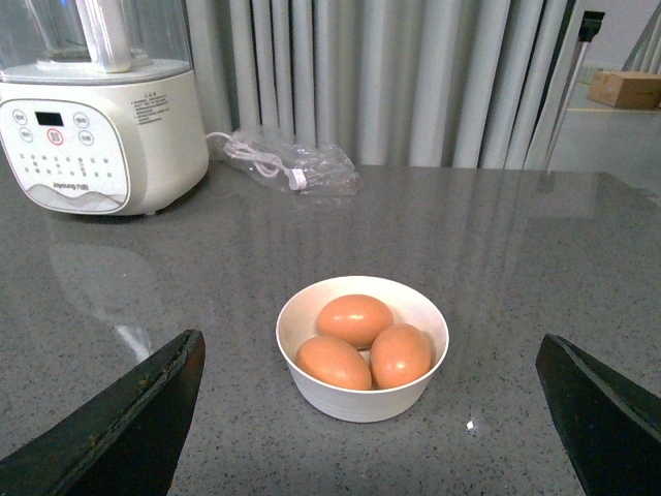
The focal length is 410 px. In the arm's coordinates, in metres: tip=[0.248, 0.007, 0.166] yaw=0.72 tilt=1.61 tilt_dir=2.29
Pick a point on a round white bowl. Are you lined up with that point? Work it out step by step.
Round white bowl: pixel (362, 398)
Spot straight below the gripper: below the image
Offset right in the image ~ 0.008 m
Offset up in the image ~ 0.101 m
Image right, in the arm's axes = (cos(yaw), sin(yaw)) = (cos(0.72), sin(0.72)) = (0.752, 0.659)
Image up, in the arm's axes = (-sin(yaw), cos(yaw)) = (-0.659, 0.752)
Move = offset right * image right + offset up * image up = 0.008 * (0.752, 0.659) + 0.101 * (-0.659, 0.752) = (-0.061, 0.081) m
New position = tip + move = (0.248, 0.007) + (-0.061, 0.081) = (0.187, 0.088) m
Length of the move = sqrt((-0.061)**2 + 0.081**2) = 0.101 m
Lined up (within 0.02 m)? 0.101 >= 0.02, so no
